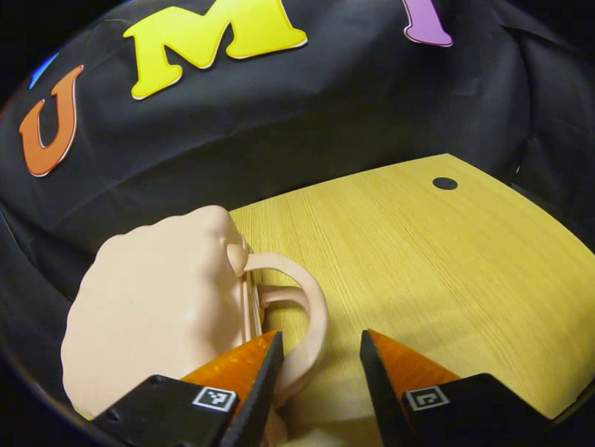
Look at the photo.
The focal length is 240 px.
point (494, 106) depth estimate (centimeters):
38.8
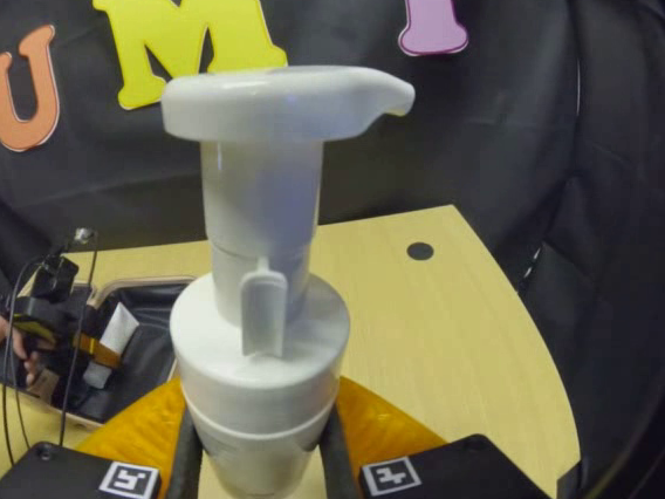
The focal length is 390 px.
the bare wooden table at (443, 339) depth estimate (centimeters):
58.6
